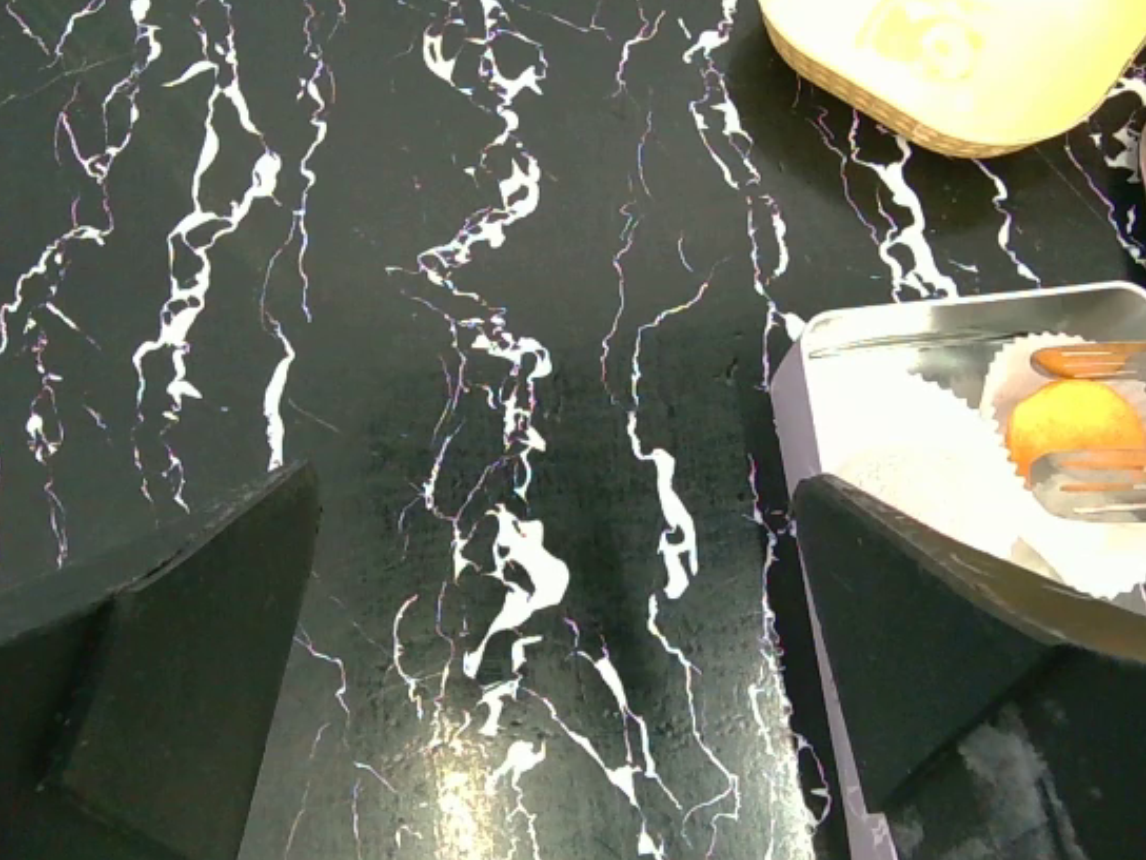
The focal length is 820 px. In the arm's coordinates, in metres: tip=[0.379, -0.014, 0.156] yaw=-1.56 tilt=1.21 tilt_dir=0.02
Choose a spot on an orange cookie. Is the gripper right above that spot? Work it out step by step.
Orange cookie: at (1079, 424)
Going straight down, the gripper lands at: (581, 583)
Offset right in the picture ≈ 0.154 m
Offset up in the picture ≈ 0.042 m
Picture right, in the arm's axes = (cos(yaw), sin(yaw)) = (cos(-1.56), sin(-1.56)) = (0.011, -1.000)
Picture up, in the arm's axes = (-sin(yaw), cos(yaw)) = (1.000, 0.011)
Move = offset right × picture right + offset up × picture up = 0.154 × (0.011, -1.000) + 0.042 × (1.000, 0.011) = (0.044, -0.154) m
New position = tip + move = (0.379, -0.014) + (0.044, -0.154) = (0.423, -0.168) m
Length of the move = √(0.044² + (-0.154)²) = 0.160 m
Lined up (within 0.02 m)? 0.160 ≥ 0.02, so no
